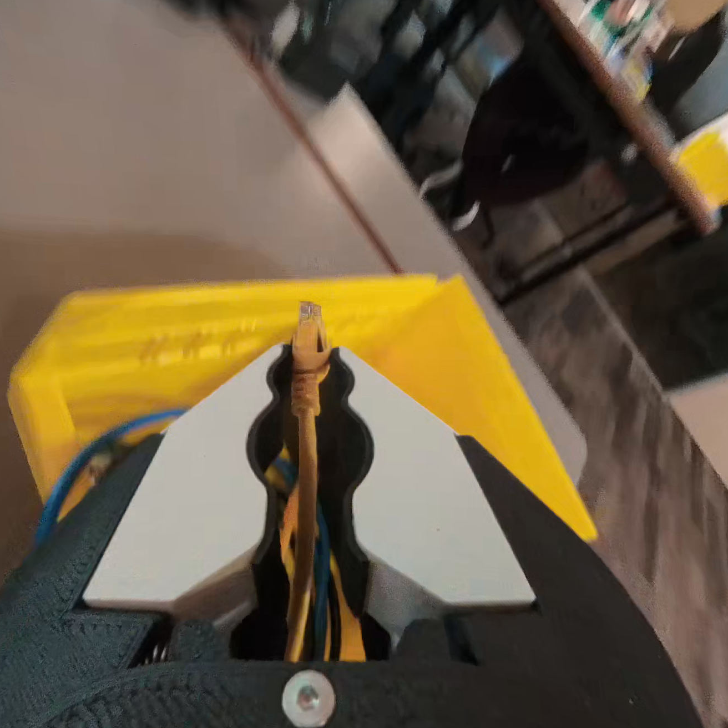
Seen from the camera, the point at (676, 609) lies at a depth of 230.3 cm.
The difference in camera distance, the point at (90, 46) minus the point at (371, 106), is -164.6 cm.
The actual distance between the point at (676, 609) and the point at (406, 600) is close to 293.2 cm.
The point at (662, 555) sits 245.3 cm from the camera.
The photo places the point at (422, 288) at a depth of 33.4 cm.
